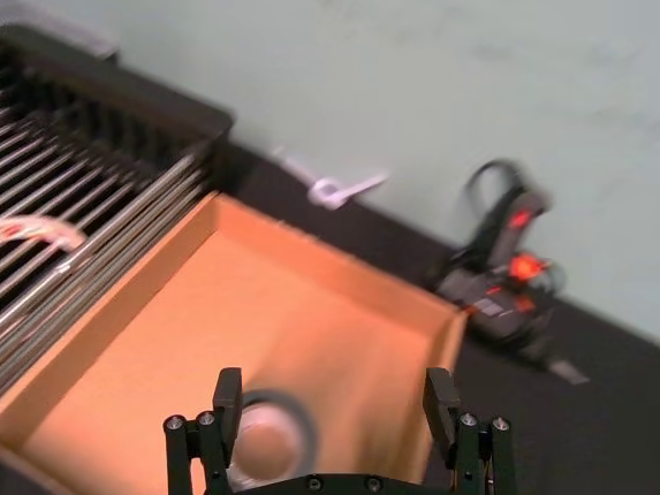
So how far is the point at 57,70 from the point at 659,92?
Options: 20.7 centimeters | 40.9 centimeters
40.9 centimeters
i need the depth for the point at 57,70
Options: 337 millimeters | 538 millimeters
337 millimeters
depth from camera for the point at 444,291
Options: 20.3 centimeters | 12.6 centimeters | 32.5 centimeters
32.5 centimeters
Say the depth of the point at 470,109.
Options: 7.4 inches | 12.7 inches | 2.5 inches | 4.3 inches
12.7 inches
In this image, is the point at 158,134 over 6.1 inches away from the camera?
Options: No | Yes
Yes
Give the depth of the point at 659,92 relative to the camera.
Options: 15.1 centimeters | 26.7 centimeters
26.7 centimeters
